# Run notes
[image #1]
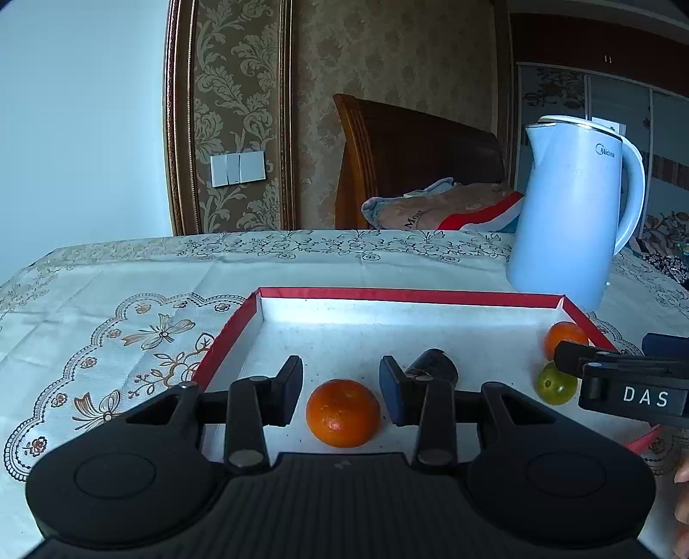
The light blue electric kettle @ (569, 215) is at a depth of 30 cm.
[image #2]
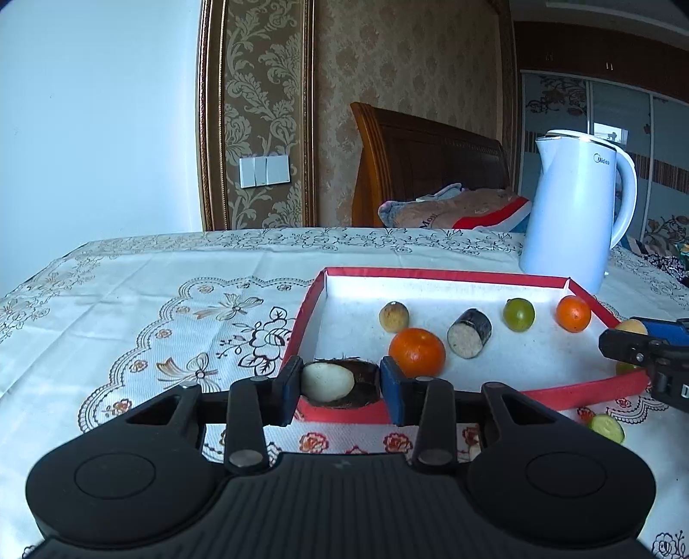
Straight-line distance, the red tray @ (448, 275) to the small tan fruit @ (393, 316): 10 cm.
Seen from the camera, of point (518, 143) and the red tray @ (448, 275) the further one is point (518, 143).
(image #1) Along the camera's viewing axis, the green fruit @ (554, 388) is 18 cm out.
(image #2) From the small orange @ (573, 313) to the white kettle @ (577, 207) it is 18 cm.
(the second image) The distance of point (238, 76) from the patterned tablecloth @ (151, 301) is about 74 cm.
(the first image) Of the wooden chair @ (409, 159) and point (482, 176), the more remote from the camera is point (482, 176).
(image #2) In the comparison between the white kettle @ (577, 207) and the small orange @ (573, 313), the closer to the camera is the small orange.
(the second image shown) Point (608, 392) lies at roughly 18 cm from the camera.
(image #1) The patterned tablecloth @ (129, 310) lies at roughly 32 cm from the camera.
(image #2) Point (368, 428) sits 20 cm from the camera.
